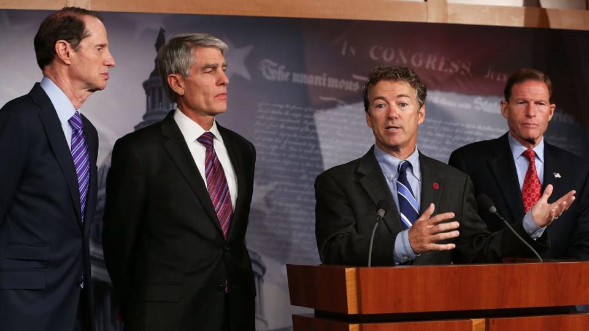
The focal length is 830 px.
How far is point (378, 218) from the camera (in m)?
2.855
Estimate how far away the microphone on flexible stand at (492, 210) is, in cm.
314.3
